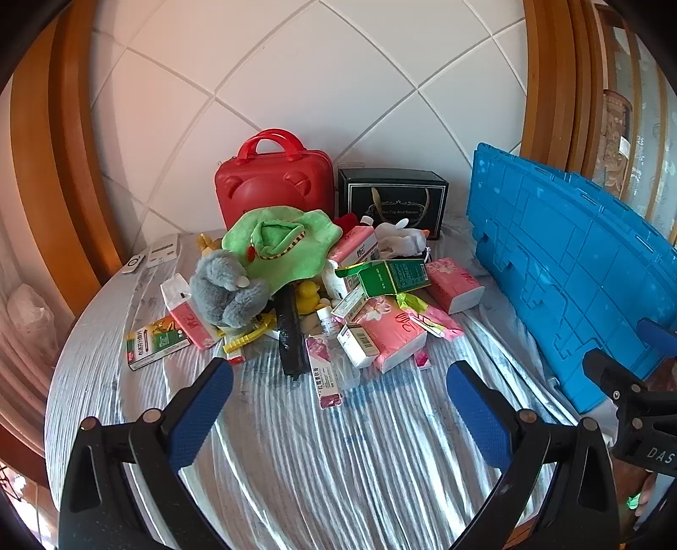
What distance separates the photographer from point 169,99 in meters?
0.387

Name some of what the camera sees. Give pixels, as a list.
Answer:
- black gift box (391, 198)
- green carton (391, 275)
- red handled case (275, 183)
- striped cloth (338, 456)
- yellow duck (307, 295)
- big blue crate (571, 262)

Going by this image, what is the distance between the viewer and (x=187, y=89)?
0.398 meters
